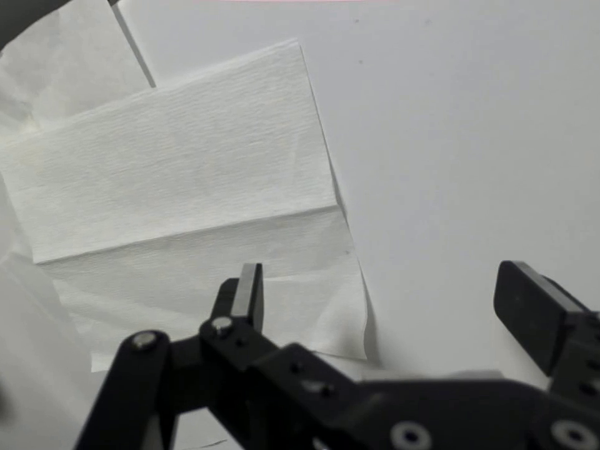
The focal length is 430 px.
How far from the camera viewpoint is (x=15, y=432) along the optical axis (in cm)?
40.9

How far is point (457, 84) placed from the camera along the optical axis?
165 millimetres

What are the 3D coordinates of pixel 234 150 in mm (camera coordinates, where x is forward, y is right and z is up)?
(205, -31, 36)

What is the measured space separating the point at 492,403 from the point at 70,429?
40.3 cm

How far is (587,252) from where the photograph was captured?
0.177 meters

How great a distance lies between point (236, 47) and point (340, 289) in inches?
4.96

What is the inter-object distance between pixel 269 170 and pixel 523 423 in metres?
0.153

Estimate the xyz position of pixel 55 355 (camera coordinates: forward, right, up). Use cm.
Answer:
(33.2, -19.2, -10.3)

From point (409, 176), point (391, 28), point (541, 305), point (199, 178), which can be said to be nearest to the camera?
point (541, 305)

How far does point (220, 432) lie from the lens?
0.306 m

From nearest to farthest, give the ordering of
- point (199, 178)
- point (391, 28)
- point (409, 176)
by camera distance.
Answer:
point (391, 28), point (409, 176), point (199, 178)

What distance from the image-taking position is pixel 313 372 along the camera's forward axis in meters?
0.089

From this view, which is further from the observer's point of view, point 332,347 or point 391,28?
point 332,347

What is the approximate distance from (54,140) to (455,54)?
206 millimetres

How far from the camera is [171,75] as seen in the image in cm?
20.0

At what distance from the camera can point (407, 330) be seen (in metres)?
0.220

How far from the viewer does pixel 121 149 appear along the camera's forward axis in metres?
0.222

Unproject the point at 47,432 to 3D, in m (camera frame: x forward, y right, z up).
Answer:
(0.390, -0.232, -0.191)

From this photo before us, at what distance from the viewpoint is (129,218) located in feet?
0.784

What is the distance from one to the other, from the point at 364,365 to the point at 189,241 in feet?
0.390

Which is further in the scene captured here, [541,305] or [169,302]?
[169,302]

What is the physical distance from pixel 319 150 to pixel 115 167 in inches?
4.47

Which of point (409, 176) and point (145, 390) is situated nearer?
point (145, 390)
